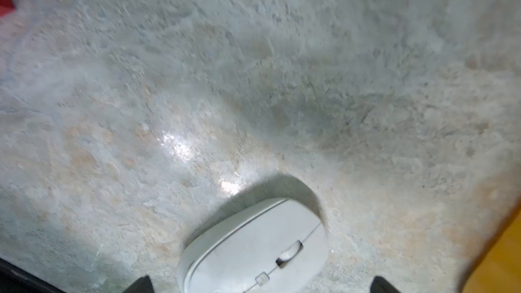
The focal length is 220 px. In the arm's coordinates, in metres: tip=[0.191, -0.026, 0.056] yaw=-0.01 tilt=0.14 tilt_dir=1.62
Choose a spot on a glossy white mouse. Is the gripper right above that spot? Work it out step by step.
Glossy white mouse: pixel (253, 260)
Going straight down, the gripper lands at: (260, 243)
Offset right in the picture ~ -0.003 m
Offset up in the picture ~ -0.008 m
Picture right, in the arm's axes = (cos(yaw), sin(yaw)) = (cos(-0.01), sin(-0.01)) = (1.000, -0.010)
Picture up, in the arm's axes = (-sin(yaw), cos(yaw)) = (0.010, 1.000)
Move = offset right * picture right + offset up * picture up = -0.003 * (1.000, -0.010) + (-0.008) * (0.010, 1.000) = (-0.003, -0.008) m
New position = tip + move = (0.191, -0.026) + (-0.003, -0.008) = (0.188, -0.034) m
Distance to move = sqrt((-0.003)**2 + (-0.008)**2) = 0.009 m
Lined up (within 0.02 m)? 0.009 < 0.02, so yes
